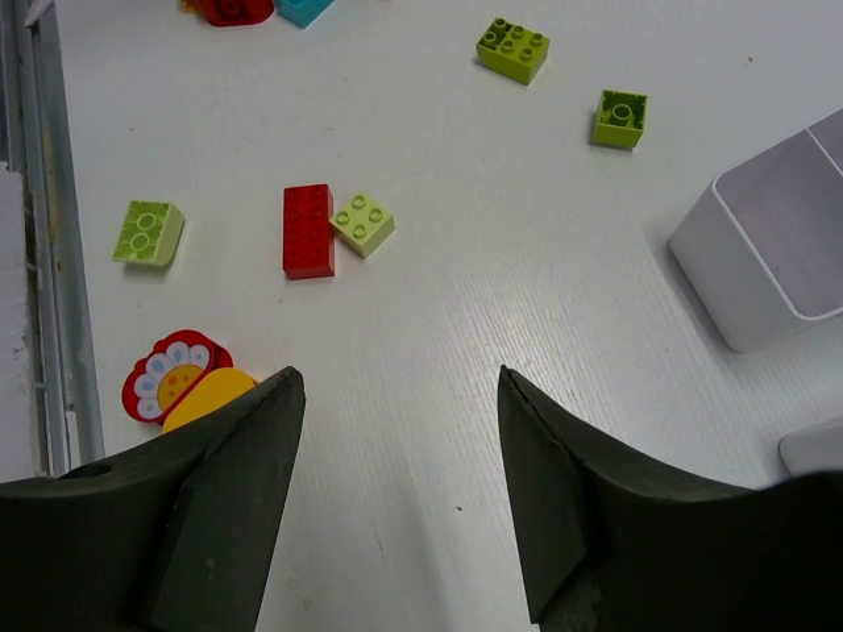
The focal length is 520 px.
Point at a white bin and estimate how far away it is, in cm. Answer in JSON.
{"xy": [761, 269], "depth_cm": 27.1}
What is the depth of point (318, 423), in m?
0.329
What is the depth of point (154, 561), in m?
0.068
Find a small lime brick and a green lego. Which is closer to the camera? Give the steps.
Small lime brick: pixel (364, 223), depth ≈ 35.1 cm
Green lego: pixel (514, 52), depth ≈ 38.9 cm
Depths: 35.1 < 38.9
Answer: small lime brick
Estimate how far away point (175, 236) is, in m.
0.371
